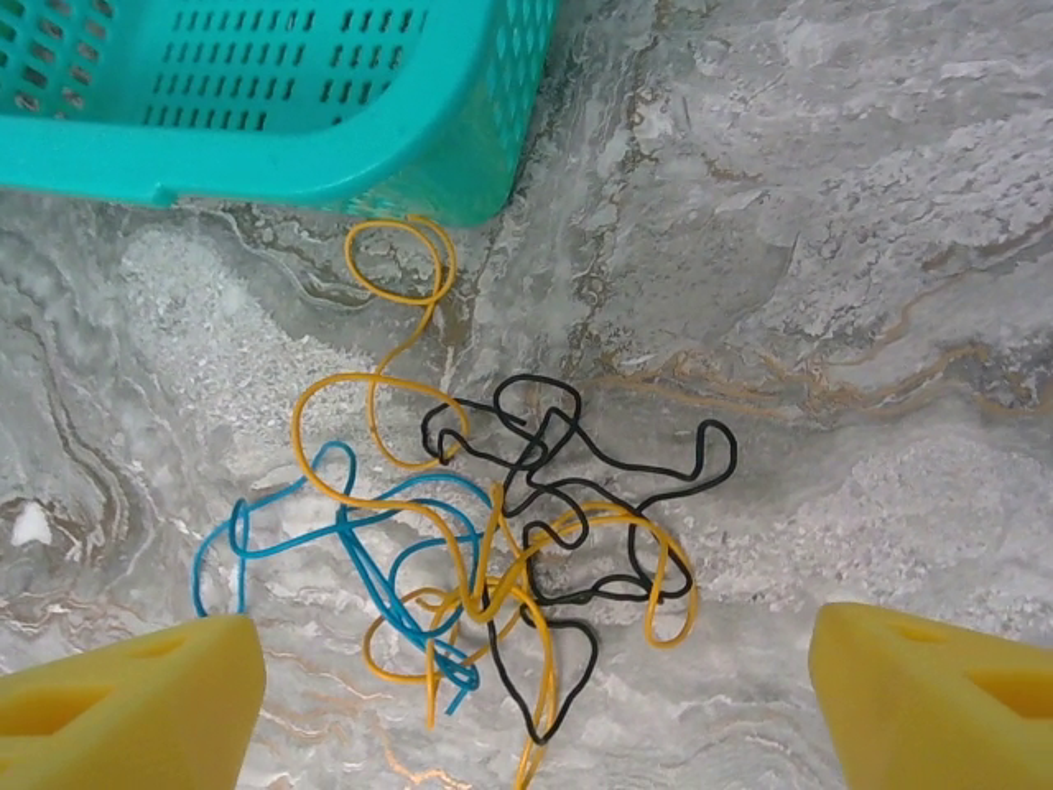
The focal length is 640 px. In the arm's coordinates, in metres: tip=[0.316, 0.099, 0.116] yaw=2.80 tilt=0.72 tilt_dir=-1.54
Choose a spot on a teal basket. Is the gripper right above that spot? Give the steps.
Teal basket: at (320, 89)
Spot straight below the gripper: (629, 594)
Gap right in the picture ≈ -0.112 m
Gap up in the picture ≈ 0.187 m
Picture right, in the arm's axes = (cos(yaw), sin(yaw)) = (cos(2.80), sin(2.80)) = (-0.942, 0.335)
Picture up, in the arm's axes = (-sin(yaw), cos(yaw)) = (-0.335, -0.942)
Move = gap right * picture right + gap up * picture up = -0.112 * (-0.942, 0.335) + 0.187 * (-0.335, -0.942) = (0.043, -0.214) m
New position = tip + move = (0.316, 0.099) + (0.043, -0.214) = (0.359, -0.115) m
Length of the move = sqrt(0.043^2 + (-0.214)^2) = 0.218 m
Lined up (within 0.02 m)? 0.218 >= 0.02, so no
